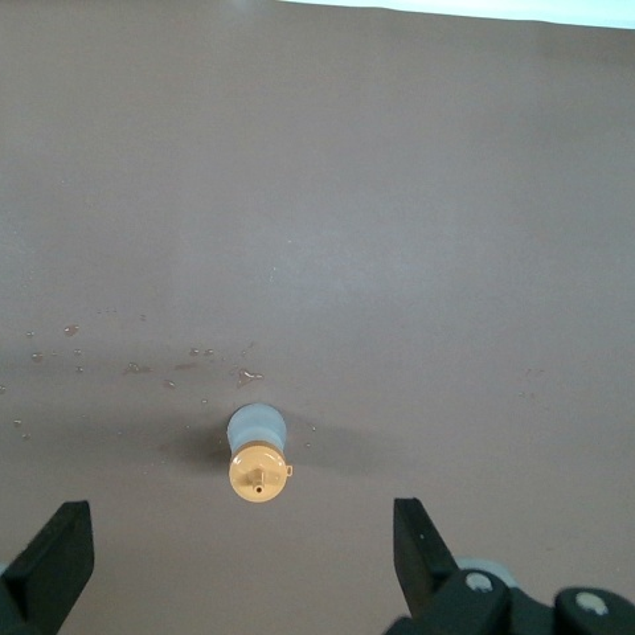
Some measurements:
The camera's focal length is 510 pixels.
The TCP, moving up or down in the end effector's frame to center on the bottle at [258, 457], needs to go 10 cm down.
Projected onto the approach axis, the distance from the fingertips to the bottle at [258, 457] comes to 29 cm.
